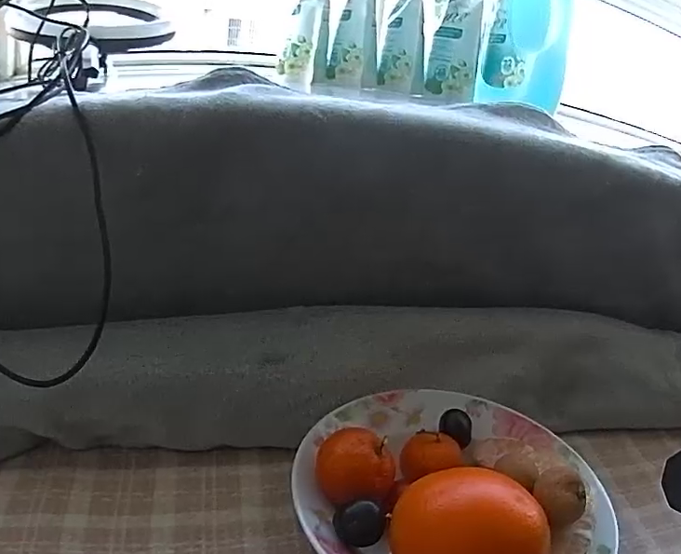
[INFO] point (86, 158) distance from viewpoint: 29.3 centimeters
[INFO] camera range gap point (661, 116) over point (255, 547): 101.4 centimeters
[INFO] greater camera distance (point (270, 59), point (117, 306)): point (270, 59)
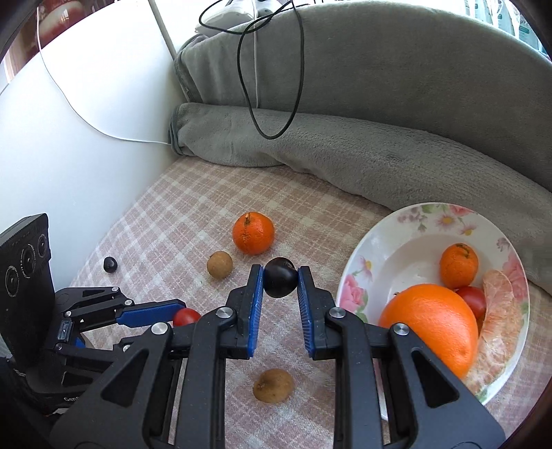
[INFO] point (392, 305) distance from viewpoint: 10.4 centimeters
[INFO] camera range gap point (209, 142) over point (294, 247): 12.3 centimeters
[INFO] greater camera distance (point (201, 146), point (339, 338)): point (201, 146)
